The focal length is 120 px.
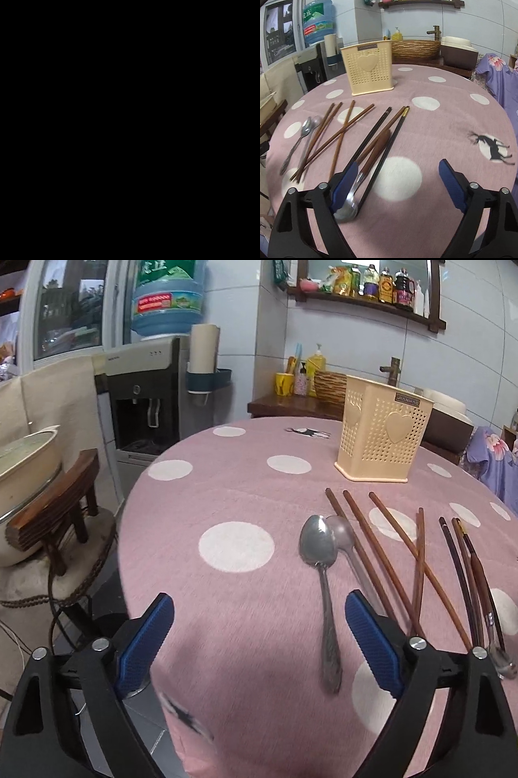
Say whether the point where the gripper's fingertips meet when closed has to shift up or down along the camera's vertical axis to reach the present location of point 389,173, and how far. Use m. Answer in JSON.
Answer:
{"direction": "down", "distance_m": 0.026}

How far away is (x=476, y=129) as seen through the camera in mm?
199

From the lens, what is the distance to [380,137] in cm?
20.6

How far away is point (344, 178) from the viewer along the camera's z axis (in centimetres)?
8.1

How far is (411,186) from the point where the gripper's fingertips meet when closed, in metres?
0.045

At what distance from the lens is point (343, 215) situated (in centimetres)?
11.2

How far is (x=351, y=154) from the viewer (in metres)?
0.194

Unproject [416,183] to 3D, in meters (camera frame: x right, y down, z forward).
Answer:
(0.036, 0.071, 0.146)

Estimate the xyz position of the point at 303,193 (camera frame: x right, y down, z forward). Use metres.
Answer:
(-0.063, 0.046, 0.064)

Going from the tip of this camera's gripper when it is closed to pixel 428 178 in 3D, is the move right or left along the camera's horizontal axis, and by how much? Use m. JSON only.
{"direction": "right", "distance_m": 0.041}

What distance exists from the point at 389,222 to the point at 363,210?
35 millimetres

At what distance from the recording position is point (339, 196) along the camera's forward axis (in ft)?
0.229

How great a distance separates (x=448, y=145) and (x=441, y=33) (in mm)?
1090

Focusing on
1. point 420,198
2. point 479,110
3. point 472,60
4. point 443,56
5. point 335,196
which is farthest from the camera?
point 443,56

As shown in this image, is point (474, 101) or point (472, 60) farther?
point (472, 60)

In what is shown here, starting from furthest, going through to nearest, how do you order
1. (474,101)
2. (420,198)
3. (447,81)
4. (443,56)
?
(443,56) > (447,81) > (474,101) > (420,198)

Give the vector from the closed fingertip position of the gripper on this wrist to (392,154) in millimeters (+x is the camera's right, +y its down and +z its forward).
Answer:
(-5, 3, 57)

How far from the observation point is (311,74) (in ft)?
2.619

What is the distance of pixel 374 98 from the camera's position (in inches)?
12.82

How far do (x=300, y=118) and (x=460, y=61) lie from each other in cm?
76.8

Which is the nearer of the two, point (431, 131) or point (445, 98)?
point (431, 131)

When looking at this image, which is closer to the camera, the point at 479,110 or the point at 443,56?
the point at 479,110

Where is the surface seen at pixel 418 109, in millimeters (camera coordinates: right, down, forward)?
(65, -45, 269)

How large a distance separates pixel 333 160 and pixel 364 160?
0.054 metres

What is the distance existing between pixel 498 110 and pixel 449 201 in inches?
11.80

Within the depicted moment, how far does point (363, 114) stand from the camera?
10.33 inches

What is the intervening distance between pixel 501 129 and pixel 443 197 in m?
0.212
